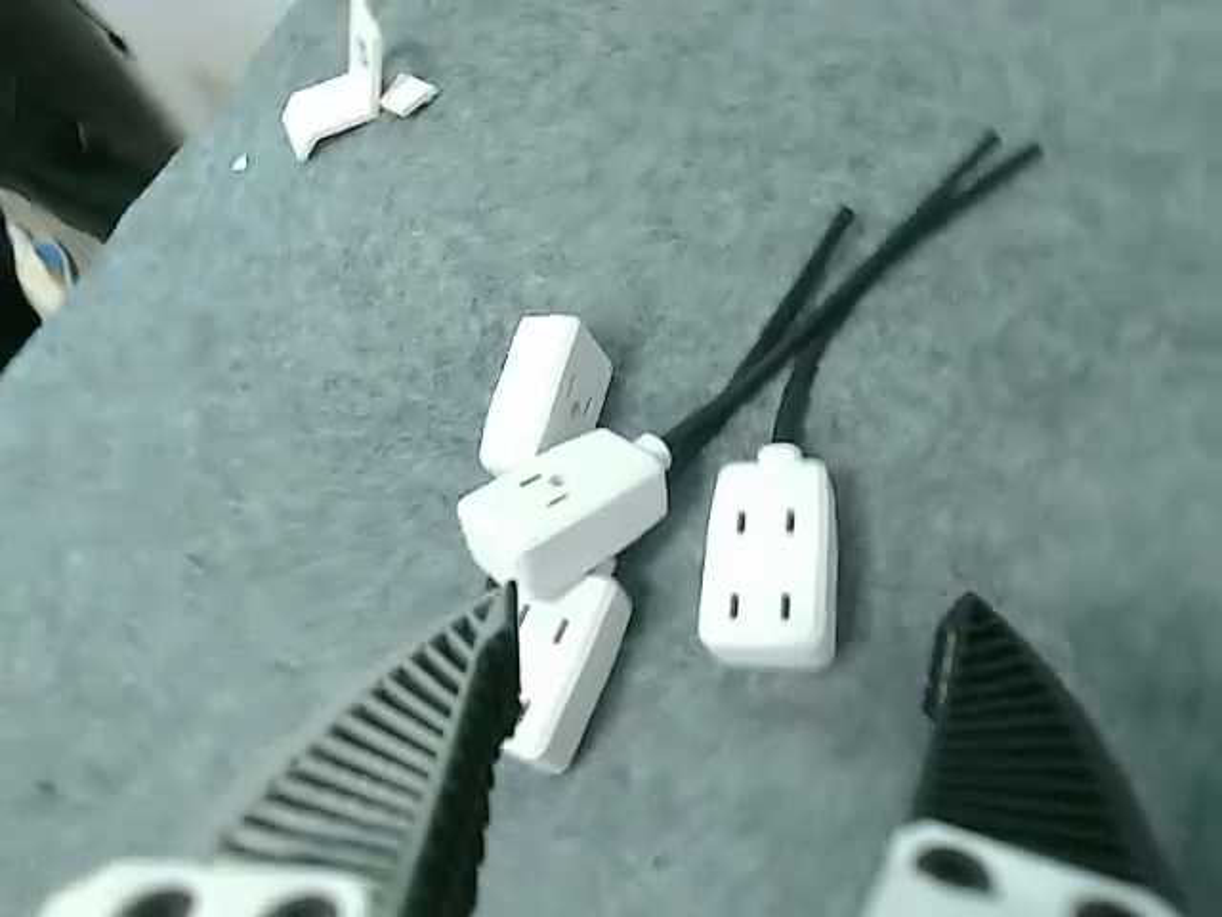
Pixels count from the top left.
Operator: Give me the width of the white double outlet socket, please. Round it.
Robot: 3 centimeters
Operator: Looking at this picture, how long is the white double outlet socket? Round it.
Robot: 5 centimeters
